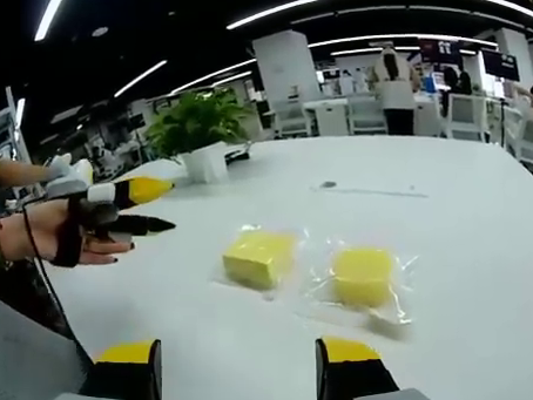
(1) I'd like to know the width of the square block at x=260, y=257. Report lengths in mm. Number only.
Solution: 103
(2) distance from camera to the round block at x=363, y=275 (mm)? Number only.
Solution: 258
(3) Which sits further from the lens, the square block at x=260, y=257 or the potted plant?
Solution: potted plant
